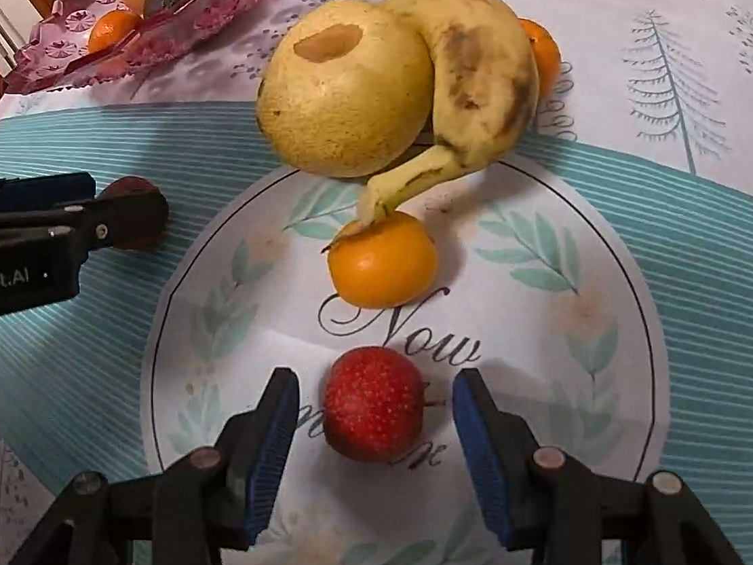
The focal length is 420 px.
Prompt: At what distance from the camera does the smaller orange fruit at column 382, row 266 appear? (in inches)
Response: I'd say 4.8 in.

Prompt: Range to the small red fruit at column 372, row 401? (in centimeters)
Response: It's about 10.3 cm away.

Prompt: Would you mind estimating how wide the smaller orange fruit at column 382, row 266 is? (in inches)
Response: I'd put it at 1.3 in.

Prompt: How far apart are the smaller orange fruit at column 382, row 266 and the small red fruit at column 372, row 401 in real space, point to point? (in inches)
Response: 1.6 in or so.

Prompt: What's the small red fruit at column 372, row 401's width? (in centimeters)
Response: The small red fruit at column 372, row 401: about 2.8 cm.

